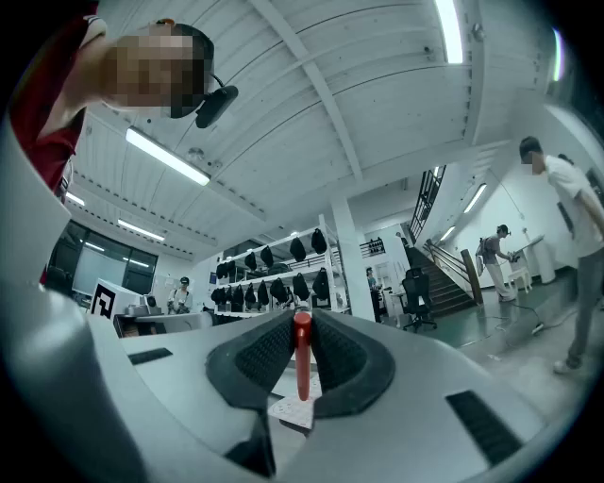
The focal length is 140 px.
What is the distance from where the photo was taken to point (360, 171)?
6.042 ft

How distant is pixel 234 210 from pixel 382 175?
276.0cm

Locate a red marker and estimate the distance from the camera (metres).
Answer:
[302,363], 0.100 metres

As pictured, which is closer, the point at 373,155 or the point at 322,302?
the point at 322,302

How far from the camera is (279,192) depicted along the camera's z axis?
242.5cm

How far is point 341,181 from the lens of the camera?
86.32 inches

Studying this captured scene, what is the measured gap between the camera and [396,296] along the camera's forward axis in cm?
265.5

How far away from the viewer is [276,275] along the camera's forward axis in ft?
5.161

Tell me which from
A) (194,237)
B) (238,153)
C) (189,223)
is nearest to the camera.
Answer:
(238,153)

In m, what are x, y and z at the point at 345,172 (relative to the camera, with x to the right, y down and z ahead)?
(0.672, -1.092, 2.093)

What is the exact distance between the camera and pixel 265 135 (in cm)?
148.8

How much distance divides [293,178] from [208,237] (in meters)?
3.023

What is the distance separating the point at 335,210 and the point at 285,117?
1379mm

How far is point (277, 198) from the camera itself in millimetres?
2548

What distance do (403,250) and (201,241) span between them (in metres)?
5.232

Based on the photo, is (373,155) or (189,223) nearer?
(373,155)

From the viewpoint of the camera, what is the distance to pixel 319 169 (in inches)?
80.11

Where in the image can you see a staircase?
(444, 274)

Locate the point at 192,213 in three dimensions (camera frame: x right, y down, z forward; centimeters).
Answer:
(-240.2, -58.6, 261.5)
